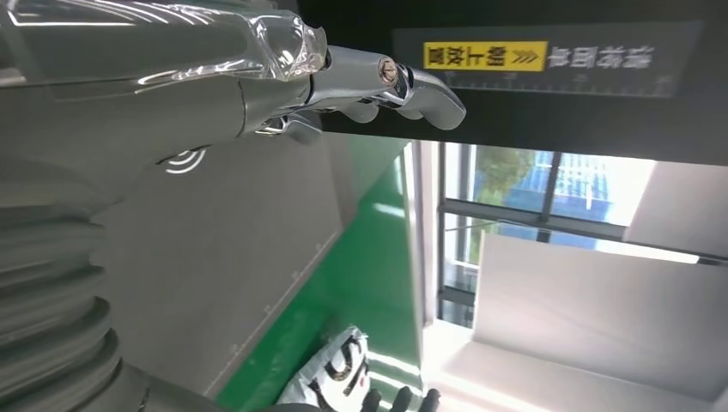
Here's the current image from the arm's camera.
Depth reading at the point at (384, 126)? About 14.9 inches.
